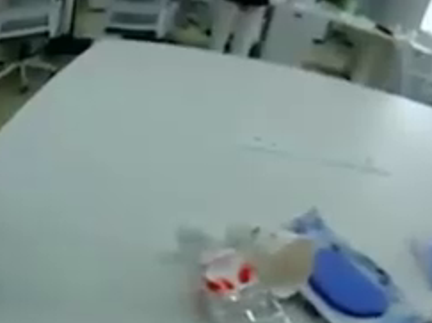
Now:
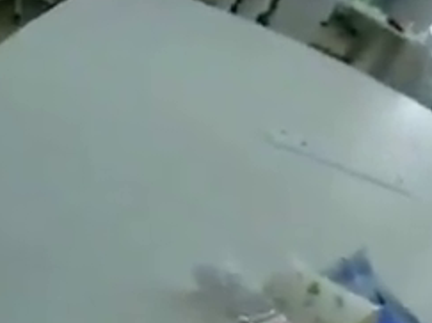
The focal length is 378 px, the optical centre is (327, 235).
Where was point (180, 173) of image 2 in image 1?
[168, 177]
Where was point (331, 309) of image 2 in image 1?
[266, 240]
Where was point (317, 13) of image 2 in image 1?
[307, 34]
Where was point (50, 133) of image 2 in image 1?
[69, 164]
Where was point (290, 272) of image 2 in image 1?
[244, 225]
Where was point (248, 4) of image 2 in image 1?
[238, 38]
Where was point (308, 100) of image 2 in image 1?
[281, 110]
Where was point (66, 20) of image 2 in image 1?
[72, 81]
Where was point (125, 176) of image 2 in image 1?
[126, 185]
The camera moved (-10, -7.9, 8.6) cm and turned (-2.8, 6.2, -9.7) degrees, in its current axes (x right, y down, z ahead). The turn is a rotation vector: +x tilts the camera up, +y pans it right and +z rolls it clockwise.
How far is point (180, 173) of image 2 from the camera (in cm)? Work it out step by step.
In image 1: (168, 177)
Lens distortion: too large to triangulate
Depth ≈ 37.7 cm
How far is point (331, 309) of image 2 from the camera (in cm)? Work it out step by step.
In image 1: (266, 240)
Lens distortion: small
Without the rotation = (266, 240) rotated by (2.8, -6.2, 9.7) degrees = (225, 207)
Parallax in x = 225 - 331 = -106 px
Pixels from centre = 225 - 327 = -102 px
Depth = (focal length × move right - pixels from centre × move ahead) / parallax = (378 × (-10) - (-102) × 8.6) / (-106) = (-3780 - (-877.2)) / (-106) = -2902.8 / (-106) = 27.4 cm
